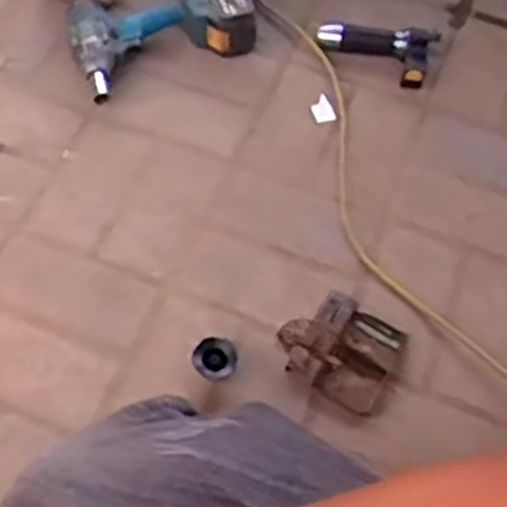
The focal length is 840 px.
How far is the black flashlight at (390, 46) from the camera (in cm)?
109.9
